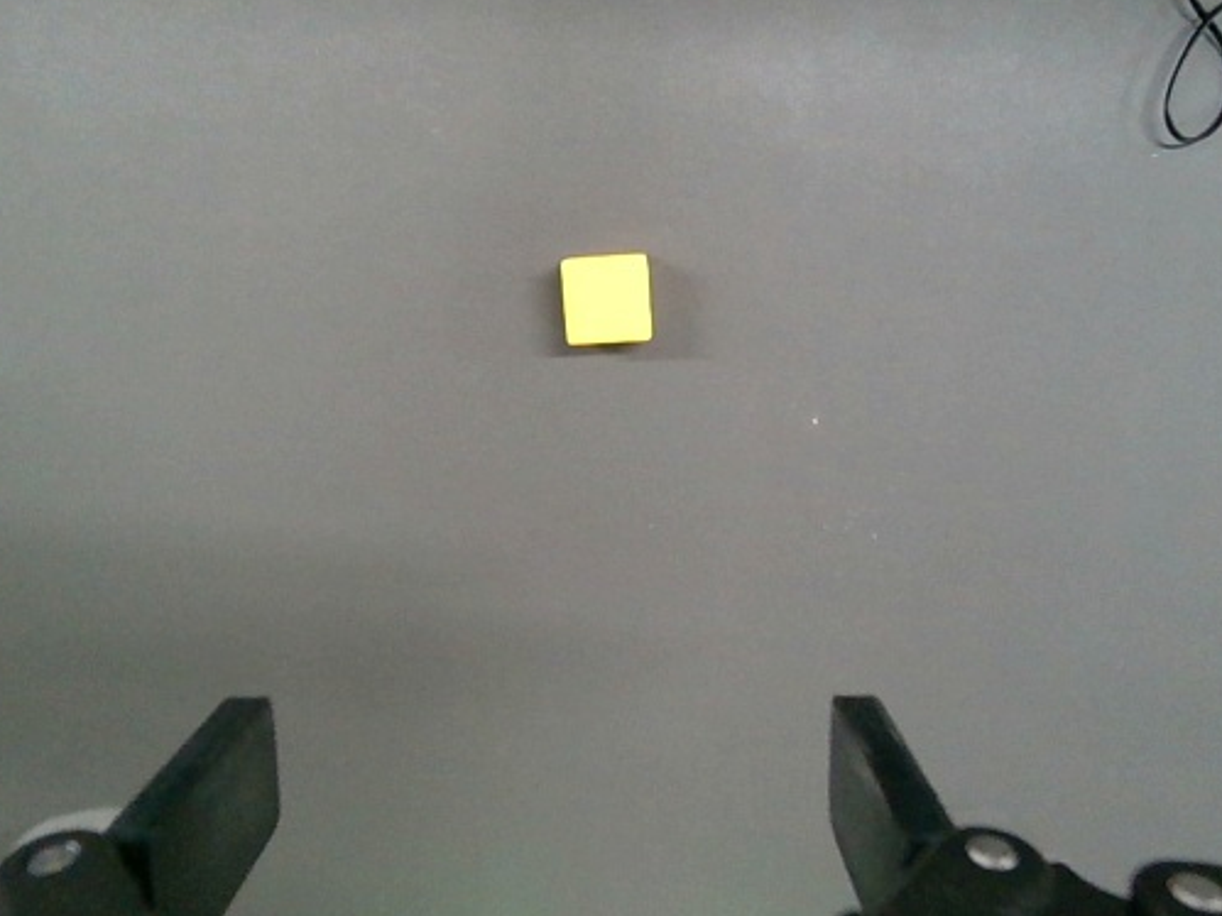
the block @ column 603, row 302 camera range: 55 centimetres
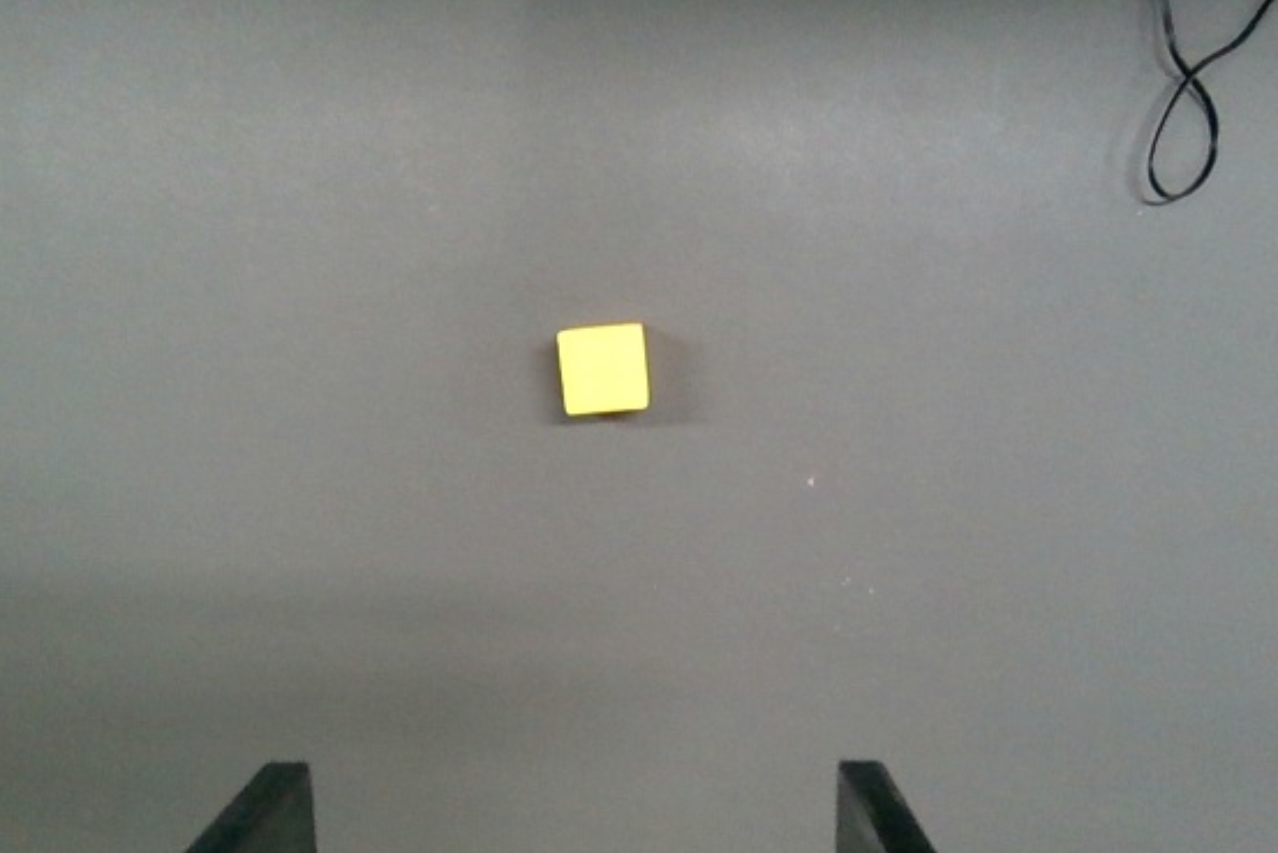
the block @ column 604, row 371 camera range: 53 centimetres
